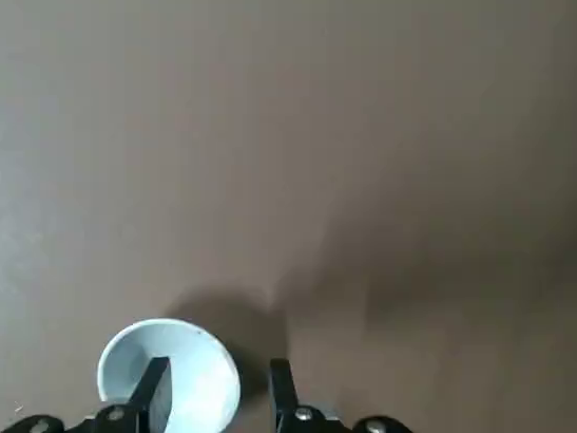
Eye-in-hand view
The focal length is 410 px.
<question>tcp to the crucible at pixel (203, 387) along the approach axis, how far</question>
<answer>Around 0.03 m forward.</answer>
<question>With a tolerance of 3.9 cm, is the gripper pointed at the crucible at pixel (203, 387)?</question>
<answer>Yes.</answer>
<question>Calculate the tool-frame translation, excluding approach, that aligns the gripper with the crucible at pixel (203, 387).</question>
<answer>The gripper should go 0.01 m left and 0.02 m down.</answer>
